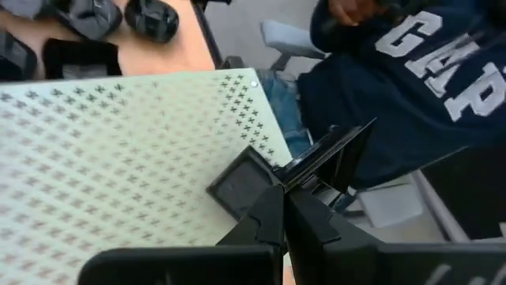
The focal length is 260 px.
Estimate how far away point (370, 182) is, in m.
0.605
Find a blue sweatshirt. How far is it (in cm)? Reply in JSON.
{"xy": [412, 74], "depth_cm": 53.7}
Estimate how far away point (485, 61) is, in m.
0.499
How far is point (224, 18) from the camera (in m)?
1.599
